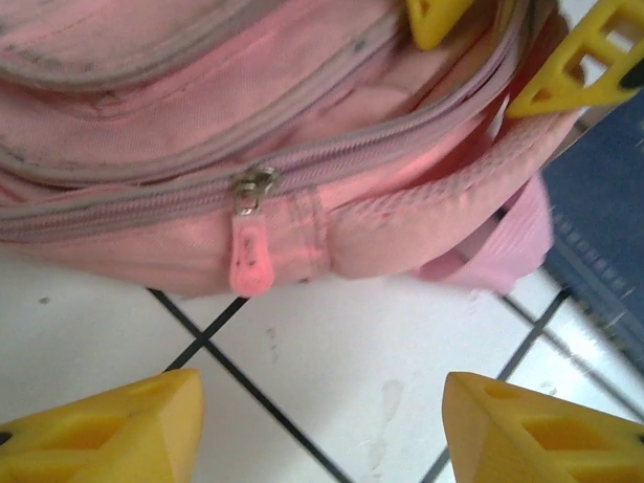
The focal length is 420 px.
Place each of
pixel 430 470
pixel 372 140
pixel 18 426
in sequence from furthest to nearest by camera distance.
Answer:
pixel 430 470
pixel 372 140
pixel 18 426

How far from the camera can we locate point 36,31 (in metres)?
0.128

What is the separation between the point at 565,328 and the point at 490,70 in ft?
0.377

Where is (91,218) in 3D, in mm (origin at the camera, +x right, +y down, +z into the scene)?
(-66, -7, 117)

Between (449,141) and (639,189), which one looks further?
(639,189)

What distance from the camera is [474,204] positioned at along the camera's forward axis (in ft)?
0.442

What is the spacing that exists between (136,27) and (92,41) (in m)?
0.015

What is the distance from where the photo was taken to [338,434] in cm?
15.8

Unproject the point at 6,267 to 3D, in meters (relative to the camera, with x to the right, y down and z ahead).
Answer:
(-0.127, 0.011, 0.163)

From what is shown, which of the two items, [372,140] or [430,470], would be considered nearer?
[372,140]

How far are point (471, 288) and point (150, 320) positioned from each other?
0.135 meters

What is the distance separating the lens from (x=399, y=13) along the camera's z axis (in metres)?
0.158

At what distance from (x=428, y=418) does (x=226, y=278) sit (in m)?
0.098

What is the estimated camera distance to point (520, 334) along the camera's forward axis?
0.176 metres

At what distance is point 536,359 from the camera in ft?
0.570

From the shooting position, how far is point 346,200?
0.421 ft

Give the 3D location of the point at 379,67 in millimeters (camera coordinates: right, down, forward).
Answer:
(22, -66, 158)

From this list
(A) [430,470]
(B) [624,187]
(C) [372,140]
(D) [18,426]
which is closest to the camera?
(D) [18,426]

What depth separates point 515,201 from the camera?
161 millimetres

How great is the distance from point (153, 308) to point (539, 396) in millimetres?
139

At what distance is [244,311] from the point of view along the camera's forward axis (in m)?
0.168

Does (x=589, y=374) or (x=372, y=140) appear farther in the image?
(x=589, y=374)

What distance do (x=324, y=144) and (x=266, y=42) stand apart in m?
0.056
